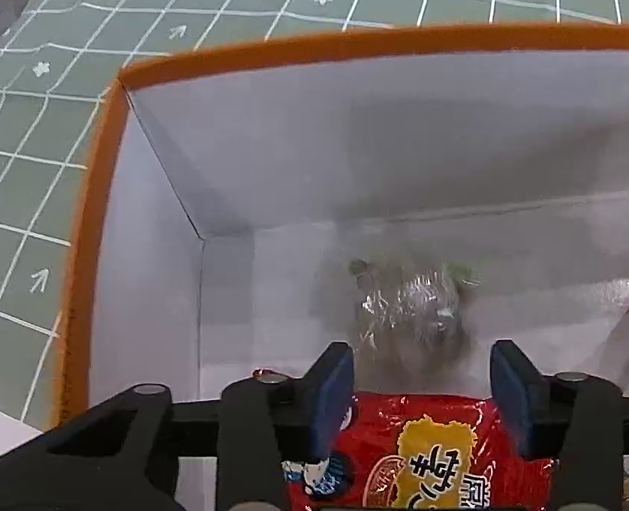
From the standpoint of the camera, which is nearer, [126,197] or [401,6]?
[126,197]

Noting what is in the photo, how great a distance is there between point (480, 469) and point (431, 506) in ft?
0.073

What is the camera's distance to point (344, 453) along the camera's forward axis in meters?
0.193

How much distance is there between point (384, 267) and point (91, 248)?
141mm

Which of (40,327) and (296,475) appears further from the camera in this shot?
(40,327)

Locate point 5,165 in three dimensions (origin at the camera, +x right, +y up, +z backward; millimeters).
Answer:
(-205, 54, -323)

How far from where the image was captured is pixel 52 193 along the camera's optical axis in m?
0.306

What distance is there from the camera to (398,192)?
25.0 cm

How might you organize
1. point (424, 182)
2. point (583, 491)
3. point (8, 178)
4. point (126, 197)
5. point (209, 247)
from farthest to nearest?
1. point (8, 178)
2. point (209, 247)
3. point (424, 182)
4. point (126, 197)
5. point (583, 491)

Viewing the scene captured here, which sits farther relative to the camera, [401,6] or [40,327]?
[401,6]

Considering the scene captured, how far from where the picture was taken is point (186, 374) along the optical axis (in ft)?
0.742

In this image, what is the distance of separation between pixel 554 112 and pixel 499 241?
0.243ft

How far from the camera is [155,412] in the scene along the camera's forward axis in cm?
9.2

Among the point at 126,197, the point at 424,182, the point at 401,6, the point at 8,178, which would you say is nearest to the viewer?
the point at 126,197

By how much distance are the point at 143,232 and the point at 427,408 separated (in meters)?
0.121

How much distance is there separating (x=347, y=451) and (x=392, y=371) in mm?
50

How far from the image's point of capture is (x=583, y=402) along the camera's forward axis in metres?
0.086

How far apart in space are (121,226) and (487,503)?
0.508 feet

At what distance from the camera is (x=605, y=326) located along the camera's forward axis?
23.0 centimetres

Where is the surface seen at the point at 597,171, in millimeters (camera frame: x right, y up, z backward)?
(133, 40, -240)

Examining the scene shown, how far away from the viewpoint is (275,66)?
0.596ft

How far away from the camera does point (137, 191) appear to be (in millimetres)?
194

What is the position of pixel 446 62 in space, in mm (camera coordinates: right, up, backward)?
(44, 67, -181)
